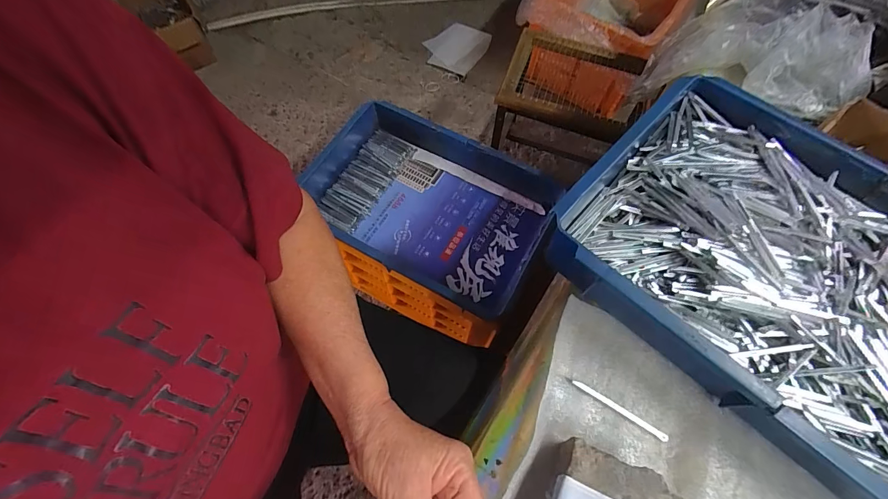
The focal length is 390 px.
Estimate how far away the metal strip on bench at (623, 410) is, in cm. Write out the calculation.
Edge pixels: (571, 380), (668, 440)
Physical size ~ 10.2 cm
Apparent size = sqrt((668 - 571)**2 + (440 - 380)**2) = 114 px
Distance = focal length * physical size / apparent size = 390 * 10.2 / 114 = 34.9 cm
